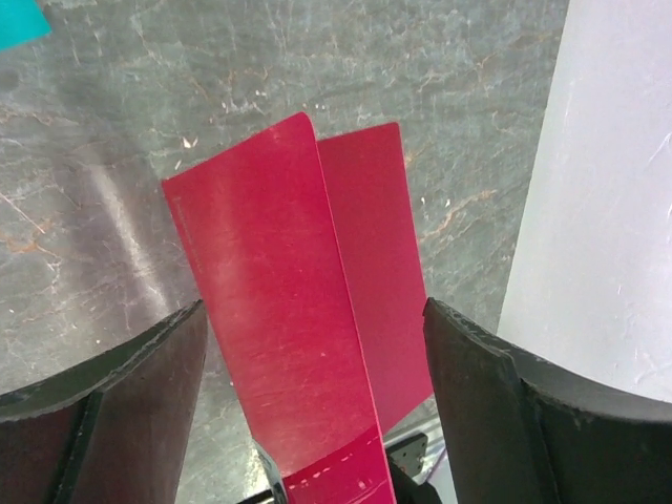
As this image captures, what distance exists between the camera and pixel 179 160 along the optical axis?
342 millimetres

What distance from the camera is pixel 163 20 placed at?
1.012 feet

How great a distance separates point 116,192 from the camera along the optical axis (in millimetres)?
320

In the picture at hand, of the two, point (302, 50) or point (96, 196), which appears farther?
point (302, 50)

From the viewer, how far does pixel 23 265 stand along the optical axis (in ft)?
0.967

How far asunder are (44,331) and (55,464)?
303mm

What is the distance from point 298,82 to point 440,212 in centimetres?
25.2

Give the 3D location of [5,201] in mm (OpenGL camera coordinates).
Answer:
(-209, 32, -279)

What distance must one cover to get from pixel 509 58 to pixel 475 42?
0.243ft

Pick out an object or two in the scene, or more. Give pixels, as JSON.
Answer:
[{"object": "cover", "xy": [284, 305]}]

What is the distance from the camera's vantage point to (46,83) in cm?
27.7

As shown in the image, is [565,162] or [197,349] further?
[565,162]

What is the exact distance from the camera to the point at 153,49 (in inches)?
12.21

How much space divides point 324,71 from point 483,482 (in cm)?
37.1

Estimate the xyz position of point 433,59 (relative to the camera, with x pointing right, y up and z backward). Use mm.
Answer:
(102, 203, -481)

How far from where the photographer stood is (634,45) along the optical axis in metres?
0.596

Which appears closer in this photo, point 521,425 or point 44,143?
point 521,425

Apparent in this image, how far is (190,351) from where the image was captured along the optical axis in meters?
0.128
